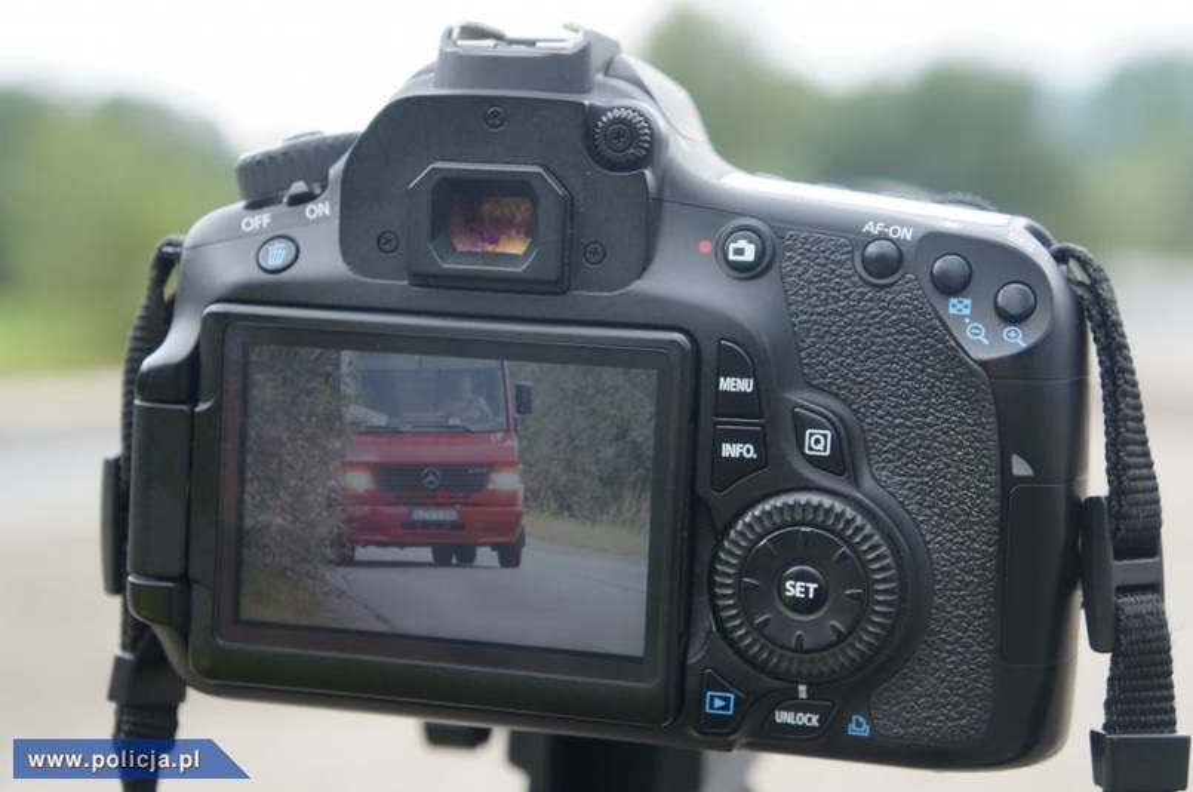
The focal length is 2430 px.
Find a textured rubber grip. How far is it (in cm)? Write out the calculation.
Pixel: (916, 467)
Edges: (845, 241), (983, 734)
Size in pixels = √((983 − 845)² + (734 − 241)²) = 512 px
Actual size ≈ 7.6 cm
Depth = focal length × actual size ÷ size in pixels = 2430 × 7.6 ÷ 512 = 36.1 cm
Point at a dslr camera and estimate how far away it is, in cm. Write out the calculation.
Pixel: (615, 433)
Edges: (148, 359), (1075, 515)
Size in pixels = √((1075 − 148)² + (515 − 359)²) = 940 px
Actual size ≈ 14.1 cm
Depth = focal length × actual size ÷ size in pixels = 2430 × 14.1 ÷ 940 = 36.5 cm
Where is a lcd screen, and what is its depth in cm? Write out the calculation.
Pixel: (448, 497)
Edges: (240, 470), (652, 521)
Size in pixels = √((652 − 240)² + (521 − 470)²) = 415 px
Actual size ≈ 6.3 cm
Depth = focal length × actual size ÷ size in pixels = 2430 × 6.3 ÷ 415 = 36.9 cm
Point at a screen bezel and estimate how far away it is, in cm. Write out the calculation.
Pixel: (431, 654)
Edges: (214, 481), (685, 588)
Size in pixels = √((685 − 214)² + (588 − 481)²) = 483 px
Actual size ≈ 7.3 cm
Depth = focal length × actual size ÷ size in pixels = 2430 × 7.3 ÷ 483 = 36.7 cm
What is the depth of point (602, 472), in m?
0.361
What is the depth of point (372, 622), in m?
0.371
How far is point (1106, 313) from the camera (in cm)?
36.1
